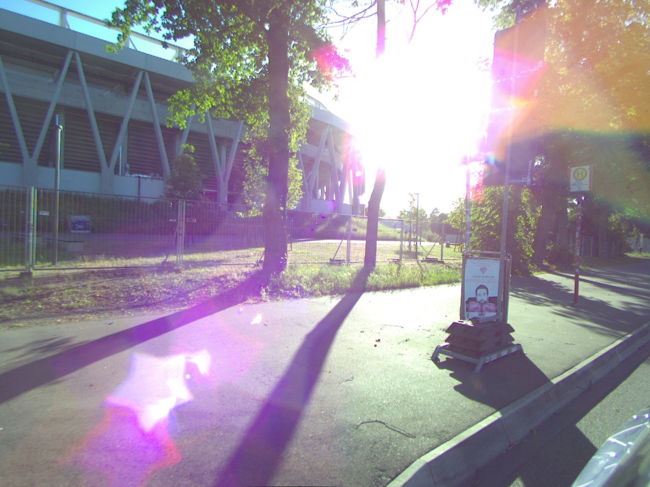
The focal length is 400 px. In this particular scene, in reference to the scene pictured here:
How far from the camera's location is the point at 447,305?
26.4 ft

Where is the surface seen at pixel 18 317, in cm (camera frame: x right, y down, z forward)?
(-428, 100, 535)

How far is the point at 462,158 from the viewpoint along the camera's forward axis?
245 inches

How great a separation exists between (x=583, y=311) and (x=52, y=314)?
9.36 m

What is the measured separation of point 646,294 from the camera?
11.8 metres

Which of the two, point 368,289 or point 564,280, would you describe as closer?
point 368,289

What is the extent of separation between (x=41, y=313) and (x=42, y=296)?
3.74 ft

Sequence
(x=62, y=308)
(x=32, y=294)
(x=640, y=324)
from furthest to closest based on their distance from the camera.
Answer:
1. (x=640, y=324)
2. (x=32, y=294)
3. (x=62, y=308)

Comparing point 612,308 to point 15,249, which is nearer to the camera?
point 612,308

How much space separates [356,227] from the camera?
1601 cm

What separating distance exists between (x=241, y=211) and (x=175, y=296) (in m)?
3.17

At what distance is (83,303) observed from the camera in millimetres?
6246

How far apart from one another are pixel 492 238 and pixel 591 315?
9574 millimetres

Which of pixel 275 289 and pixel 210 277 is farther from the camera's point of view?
pixel 210 277

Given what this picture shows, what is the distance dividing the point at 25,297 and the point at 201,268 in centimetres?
613

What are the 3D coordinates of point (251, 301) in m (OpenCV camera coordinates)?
(-1.39, 1.04, 7.51)

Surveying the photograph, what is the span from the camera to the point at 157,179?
52979 mm

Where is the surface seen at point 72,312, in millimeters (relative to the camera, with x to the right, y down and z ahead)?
(-3801, 999, 5819)

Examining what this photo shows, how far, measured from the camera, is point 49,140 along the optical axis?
54197 millimetres

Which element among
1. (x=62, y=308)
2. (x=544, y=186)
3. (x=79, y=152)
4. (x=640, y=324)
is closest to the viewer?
(x=62, y=308)

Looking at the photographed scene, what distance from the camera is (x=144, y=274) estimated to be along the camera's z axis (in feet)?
31.2

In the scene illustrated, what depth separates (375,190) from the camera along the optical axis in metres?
12.9

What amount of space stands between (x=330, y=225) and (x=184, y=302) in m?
55.5
